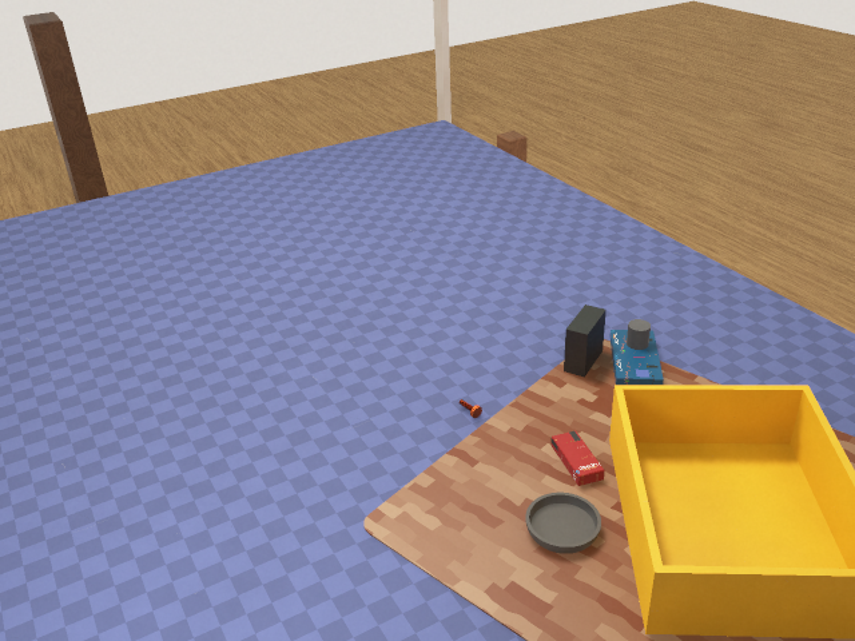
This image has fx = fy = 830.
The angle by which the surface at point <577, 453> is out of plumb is 90 degrees.
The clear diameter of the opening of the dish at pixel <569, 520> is 62 mm.
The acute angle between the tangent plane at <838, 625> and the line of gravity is 0 degrees.
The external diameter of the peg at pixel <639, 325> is 26 mm.
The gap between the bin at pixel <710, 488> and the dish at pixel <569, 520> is 23 mm.
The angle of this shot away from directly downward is 58 degrees.
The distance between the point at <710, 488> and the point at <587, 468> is 117 mm.
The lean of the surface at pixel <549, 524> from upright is 90 degrees.
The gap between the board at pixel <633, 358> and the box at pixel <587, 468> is 110 mm.
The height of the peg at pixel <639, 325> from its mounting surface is 27 mm.
